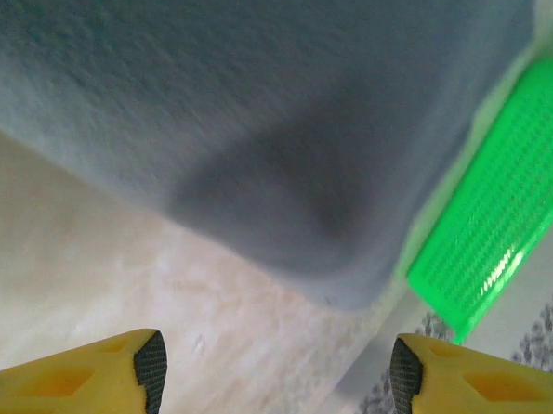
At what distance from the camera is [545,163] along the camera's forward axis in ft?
1.18

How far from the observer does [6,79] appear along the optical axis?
0.07m

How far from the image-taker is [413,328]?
0.62 metres

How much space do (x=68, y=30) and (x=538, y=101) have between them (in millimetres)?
430

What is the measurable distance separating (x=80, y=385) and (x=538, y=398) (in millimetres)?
83

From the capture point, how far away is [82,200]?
0.319ft

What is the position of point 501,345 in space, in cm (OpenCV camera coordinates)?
(35.8, 22.1, 57.3)

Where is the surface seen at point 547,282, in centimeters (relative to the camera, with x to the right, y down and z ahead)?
(44.3, 12.4, 59.0)

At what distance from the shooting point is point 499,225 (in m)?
0.39

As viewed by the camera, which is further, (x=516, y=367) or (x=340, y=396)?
(x=340, y=396)

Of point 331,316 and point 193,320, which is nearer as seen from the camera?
point 193,320

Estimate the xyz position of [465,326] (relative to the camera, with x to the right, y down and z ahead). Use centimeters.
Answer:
(21.9, 13.8, 41.8)

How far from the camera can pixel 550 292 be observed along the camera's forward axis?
22.90 inches

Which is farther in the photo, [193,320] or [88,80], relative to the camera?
[193,320]

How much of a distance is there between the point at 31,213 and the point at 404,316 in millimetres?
645

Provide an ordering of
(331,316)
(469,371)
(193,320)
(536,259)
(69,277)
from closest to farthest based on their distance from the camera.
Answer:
(469,371)
(69,277)
(193,320)
(331,316)
(536,259)

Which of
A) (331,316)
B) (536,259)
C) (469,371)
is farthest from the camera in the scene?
(536,259)

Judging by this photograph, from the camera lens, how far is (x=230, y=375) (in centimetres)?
23.2

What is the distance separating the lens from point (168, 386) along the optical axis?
182 mm

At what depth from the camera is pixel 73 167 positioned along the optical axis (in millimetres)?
91

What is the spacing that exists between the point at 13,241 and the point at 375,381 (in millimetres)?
635

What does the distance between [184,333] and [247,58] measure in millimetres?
123

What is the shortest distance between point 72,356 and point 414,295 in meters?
0.65
